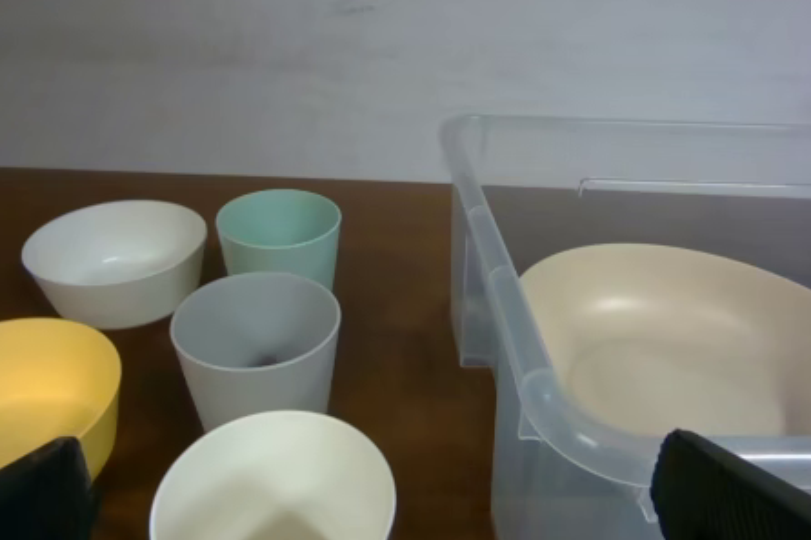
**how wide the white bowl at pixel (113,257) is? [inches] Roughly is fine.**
About 4 in.

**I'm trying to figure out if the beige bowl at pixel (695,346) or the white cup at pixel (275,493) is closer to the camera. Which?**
The white cup.

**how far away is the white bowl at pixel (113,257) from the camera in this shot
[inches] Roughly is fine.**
About 18 in.

